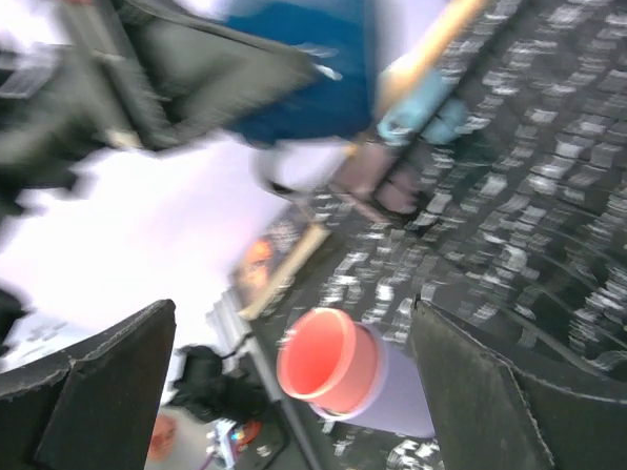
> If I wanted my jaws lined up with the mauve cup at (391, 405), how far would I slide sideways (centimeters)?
About 8.3 cm to the right, I think.
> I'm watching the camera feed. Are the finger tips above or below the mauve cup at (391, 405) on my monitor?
The finger tips appear above the mauve cup at (391, 405) in the shot.
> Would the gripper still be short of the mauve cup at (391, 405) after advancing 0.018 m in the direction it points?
yes
